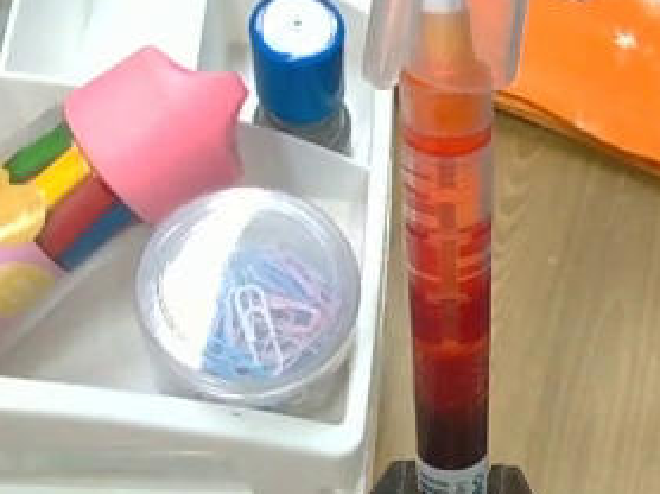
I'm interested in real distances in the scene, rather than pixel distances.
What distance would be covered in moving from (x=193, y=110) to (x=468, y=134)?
0.169 meters

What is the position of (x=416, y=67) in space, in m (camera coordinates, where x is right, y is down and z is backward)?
(0.009, -0.017, -0.092)

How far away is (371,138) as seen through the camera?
31.9cm

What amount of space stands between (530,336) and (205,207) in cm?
30.6

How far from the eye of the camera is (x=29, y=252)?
26.2 centimetres

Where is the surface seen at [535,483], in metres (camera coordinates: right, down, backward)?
(0.110, 0.127, -0.483)

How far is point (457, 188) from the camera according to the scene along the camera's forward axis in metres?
0.096

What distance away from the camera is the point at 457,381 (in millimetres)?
110

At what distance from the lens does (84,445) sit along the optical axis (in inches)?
10.48

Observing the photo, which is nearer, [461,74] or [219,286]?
[461,74]

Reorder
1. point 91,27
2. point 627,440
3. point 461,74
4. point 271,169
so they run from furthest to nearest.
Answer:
point 627,440 > point 91,27 > point 271,169 > point 461,74

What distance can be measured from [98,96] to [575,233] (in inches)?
14.29

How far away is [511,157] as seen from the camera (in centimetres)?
58.1

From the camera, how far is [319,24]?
0.284 m

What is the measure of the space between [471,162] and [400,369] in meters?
0.428

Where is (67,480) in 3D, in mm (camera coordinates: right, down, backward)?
(-92, 84, -343)

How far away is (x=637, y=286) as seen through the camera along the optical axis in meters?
0.538

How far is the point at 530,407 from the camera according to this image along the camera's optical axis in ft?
1.651

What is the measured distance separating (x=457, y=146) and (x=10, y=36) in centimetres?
23.1

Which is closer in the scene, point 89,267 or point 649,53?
point 89,267

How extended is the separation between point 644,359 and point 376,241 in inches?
11.06

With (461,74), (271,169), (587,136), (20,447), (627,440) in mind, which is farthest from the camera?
(587,136)

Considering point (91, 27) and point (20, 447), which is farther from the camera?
point (91, 27)
